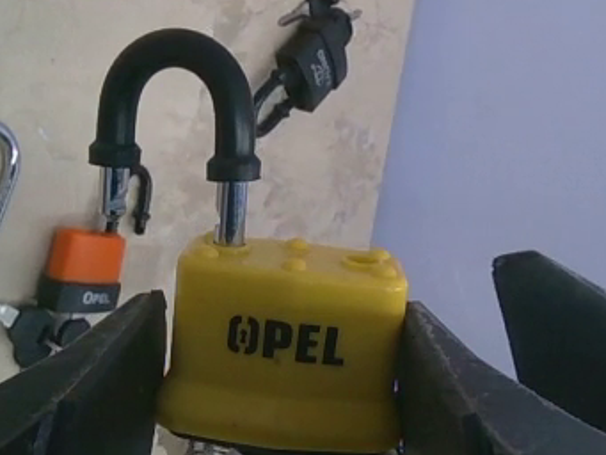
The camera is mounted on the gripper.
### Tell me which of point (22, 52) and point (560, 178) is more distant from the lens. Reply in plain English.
Point (560, 178), by depth.

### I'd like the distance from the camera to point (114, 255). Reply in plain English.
That's 38.0 centimeters.

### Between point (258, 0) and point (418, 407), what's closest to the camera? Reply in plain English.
Should be point (418, 407).

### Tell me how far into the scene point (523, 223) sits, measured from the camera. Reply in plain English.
I'd say 69.3 centimeters.

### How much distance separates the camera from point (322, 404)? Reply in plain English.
That's 12.9 centimeters.

